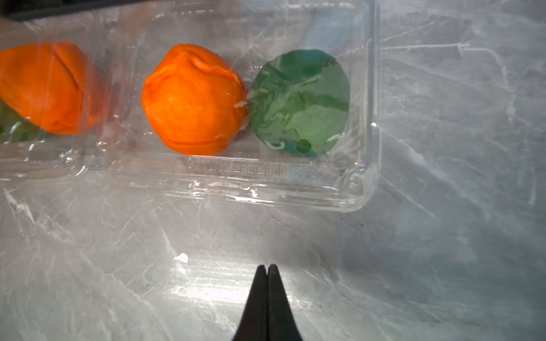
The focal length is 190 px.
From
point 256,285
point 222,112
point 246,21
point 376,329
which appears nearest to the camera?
point 256,285

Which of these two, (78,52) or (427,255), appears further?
(78,52)

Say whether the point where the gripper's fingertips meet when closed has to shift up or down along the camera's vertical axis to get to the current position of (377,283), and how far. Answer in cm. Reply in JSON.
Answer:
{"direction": "down", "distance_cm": 3.4}

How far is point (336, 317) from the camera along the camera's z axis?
0.149m

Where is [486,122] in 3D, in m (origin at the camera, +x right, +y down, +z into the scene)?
(0.175, -0.033, 0.152)

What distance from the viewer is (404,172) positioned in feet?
0.512

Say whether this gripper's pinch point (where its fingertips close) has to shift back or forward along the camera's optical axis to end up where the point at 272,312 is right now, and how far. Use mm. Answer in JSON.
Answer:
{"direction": "back", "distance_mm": 29}

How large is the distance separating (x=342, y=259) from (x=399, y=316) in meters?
0.054

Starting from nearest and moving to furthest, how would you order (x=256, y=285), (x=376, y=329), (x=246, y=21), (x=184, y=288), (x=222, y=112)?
(x=256, y=285), (x=222, y=112), (x=376, y=329), (x=184, y=288), (x=246, y=21)

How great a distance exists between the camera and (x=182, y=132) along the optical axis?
11.8cm

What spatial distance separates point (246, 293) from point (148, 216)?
4.42 inches

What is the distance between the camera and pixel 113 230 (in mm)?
185

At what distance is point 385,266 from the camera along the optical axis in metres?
0.149

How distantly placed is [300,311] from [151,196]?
16.4 cm

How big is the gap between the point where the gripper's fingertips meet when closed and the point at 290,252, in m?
0.069

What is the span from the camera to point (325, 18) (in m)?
0.183

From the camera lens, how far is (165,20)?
0.209 meters

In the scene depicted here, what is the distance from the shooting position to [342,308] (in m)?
0.149

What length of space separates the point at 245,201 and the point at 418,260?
14.3 cm

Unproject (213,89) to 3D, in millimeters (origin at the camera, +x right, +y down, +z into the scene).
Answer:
(-33, -44, 116)

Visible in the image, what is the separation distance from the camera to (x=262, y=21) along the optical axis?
7.55 inches

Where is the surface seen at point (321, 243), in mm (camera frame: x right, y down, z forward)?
(45, 58, 158)

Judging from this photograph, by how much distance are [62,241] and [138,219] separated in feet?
0.281

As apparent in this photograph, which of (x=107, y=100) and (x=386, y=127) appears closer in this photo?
(x=386, y=127)

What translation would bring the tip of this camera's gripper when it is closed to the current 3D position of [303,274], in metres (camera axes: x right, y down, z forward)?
(0.029, 0.031, 0.061)

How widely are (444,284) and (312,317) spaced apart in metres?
0.101
